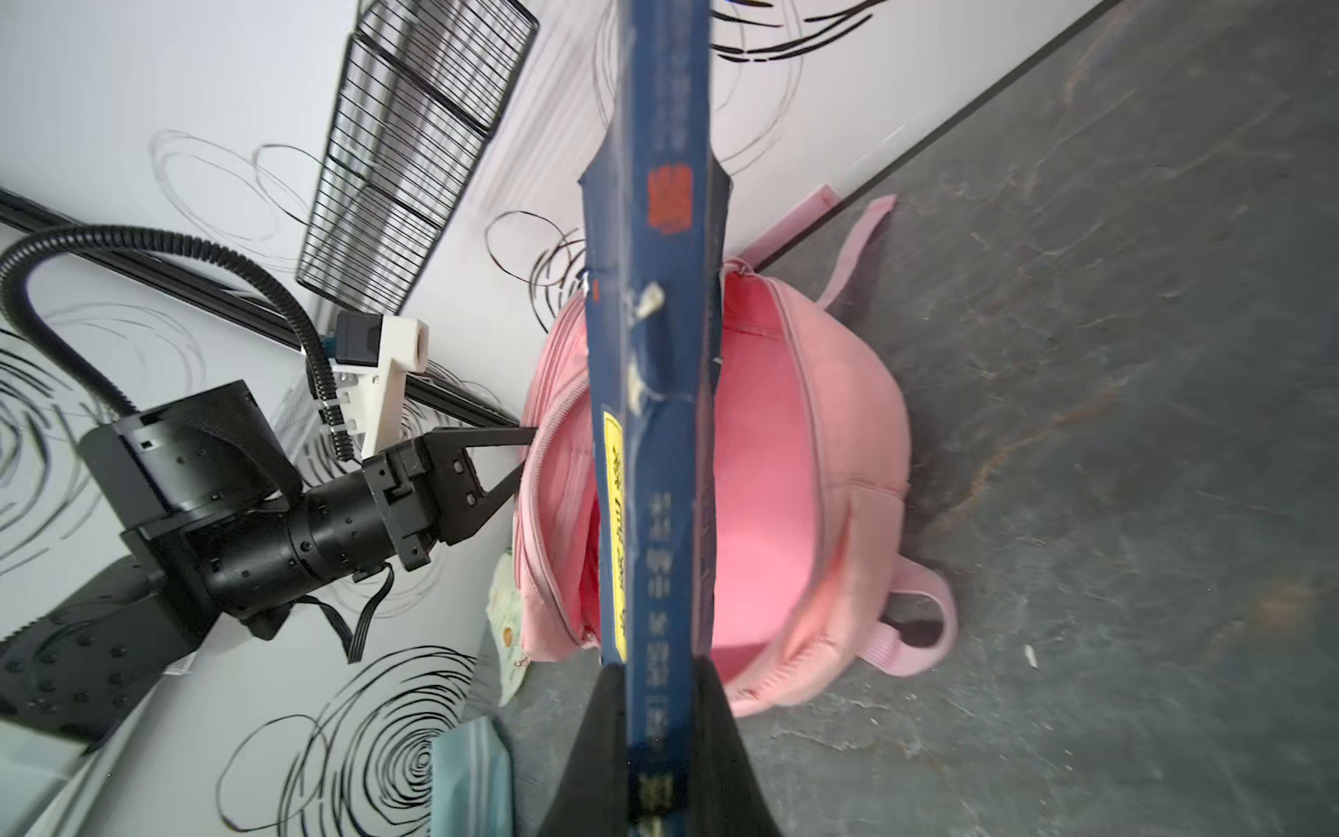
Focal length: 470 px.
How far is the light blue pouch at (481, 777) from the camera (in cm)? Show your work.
Actual span ≈ 9.2 cm
Opposite edges: (432, 777), (511, 777)
Apparent span = 511 − 432 = 79 px
Depth = focal length × actual span / apparent span = 470 × 9.2 / 79 = 54.7 cm
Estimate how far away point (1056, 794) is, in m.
0.20
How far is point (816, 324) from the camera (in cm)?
24.4
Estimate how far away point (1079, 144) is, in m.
0.30
